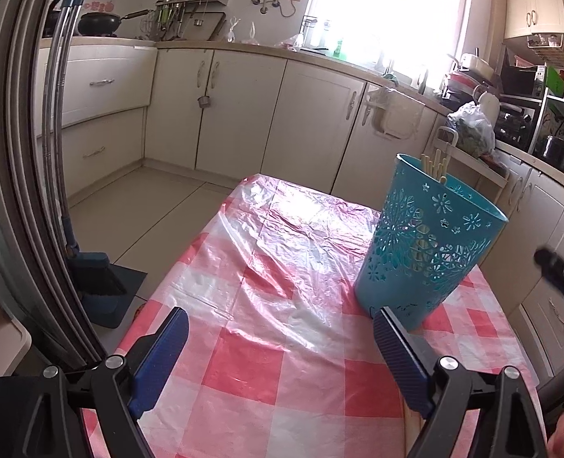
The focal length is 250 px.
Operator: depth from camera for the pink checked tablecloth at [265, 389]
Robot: About 6.2 in
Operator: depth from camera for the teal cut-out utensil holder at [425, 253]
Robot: About 7.4 in
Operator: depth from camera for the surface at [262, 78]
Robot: About 40.5 in
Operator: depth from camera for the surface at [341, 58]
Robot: About 54.2 in
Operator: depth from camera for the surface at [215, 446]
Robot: About 4.4 in
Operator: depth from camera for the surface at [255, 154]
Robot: About 48.5 in
